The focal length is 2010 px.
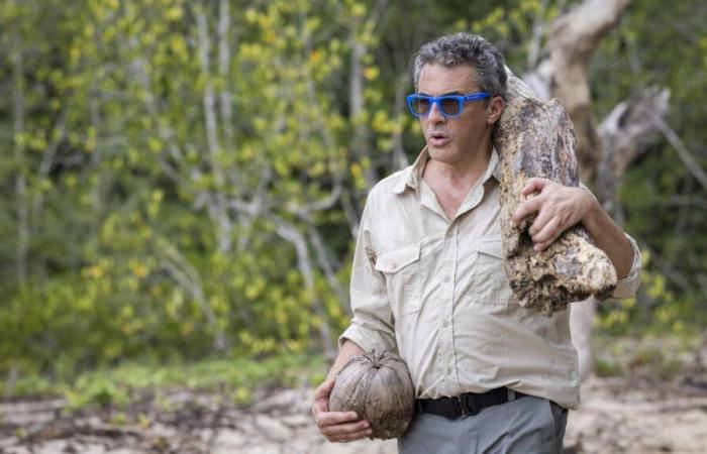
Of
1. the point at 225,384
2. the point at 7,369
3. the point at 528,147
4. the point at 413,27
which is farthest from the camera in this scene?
the point at 413,27

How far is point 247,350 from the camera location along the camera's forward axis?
20.6m

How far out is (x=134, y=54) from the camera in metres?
19.3

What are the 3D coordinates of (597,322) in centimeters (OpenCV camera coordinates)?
(219, 86, 1809)

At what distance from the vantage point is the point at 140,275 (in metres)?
19.8

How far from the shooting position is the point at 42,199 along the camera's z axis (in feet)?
92.9

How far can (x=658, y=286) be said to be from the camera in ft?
54.0

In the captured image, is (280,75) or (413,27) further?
(413,27)

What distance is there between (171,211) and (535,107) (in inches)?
891

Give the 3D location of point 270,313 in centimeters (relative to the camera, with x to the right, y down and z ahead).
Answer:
(-81, 83, 1947)

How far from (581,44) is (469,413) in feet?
23.5

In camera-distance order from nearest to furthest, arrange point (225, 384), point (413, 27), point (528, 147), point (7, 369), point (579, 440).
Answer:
point (528, 147), point (579, 440), point (225, 384), point (7, 369), point (413, 27)

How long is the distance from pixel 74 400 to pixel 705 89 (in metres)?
12.0

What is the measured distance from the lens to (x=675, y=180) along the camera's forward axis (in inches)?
1055

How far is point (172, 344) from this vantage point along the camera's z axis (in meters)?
21.6

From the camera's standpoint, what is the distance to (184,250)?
25.4m

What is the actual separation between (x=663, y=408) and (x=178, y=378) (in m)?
5.77

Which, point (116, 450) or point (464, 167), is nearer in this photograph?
point (464, 167)

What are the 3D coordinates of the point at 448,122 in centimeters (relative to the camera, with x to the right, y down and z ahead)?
(26, -29, 551)

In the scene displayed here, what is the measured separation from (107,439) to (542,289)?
6627 mm

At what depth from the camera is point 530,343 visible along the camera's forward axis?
5484 millimetres

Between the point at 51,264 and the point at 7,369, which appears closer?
the point at 7,369

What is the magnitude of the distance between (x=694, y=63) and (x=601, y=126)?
10.7 meters
